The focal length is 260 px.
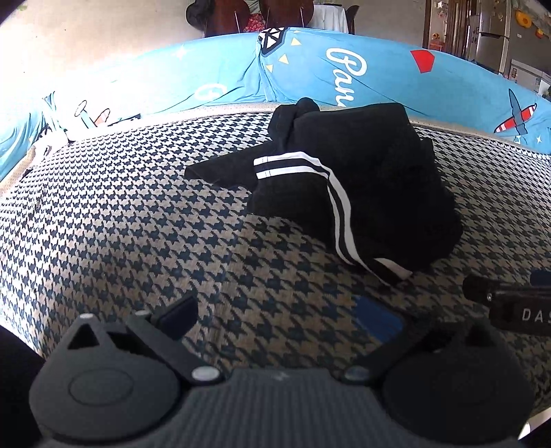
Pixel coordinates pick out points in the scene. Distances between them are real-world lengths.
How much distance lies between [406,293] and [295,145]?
0.643 ft

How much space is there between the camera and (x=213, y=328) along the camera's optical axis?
0.189 metres

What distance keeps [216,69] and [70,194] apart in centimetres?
38.2

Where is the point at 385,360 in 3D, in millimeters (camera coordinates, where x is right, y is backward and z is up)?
(30, -63, -35)

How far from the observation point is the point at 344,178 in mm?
241

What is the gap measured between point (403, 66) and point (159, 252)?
1.800 ft

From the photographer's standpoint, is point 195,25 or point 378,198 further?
point 195,25

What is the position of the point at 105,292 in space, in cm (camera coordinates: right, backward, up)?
(-17.7, -21.1, -5.5)

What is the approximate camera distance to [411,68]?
1.299 ft

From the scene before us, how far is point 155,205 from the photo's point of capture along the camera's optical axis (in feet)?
0.985

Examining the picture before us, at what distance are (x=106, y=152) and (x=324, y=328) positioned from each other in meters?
0.517

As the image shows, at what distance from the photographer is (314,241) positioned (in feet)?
0.810

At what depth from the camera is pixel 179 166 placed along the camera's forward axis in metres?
0.354

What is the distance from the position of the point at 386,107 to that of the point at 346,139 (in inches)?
2.23

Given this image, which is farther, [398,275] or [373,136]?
[373,136]

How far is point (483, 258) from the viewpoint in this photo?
21.7 cm

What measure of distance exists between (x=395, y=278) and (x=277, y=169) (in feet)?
0.565

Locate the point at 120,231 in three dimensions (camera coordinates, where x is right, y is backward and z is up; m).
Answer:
(-0.197, -0.272, 0.009)

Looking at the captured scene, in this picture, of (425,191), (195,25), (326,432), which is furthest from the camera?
(195,25)

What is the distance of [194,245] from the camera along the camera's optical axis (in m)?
0.253

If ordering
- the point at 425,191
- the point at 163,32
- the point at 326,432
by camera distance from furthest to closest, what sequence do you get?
the point at 163,32 → the point at 425,191 → the point at 326,432

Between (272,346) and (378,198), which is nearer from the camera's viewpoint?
(272,346)

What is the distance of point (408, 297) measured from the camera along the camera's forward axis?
0.198m
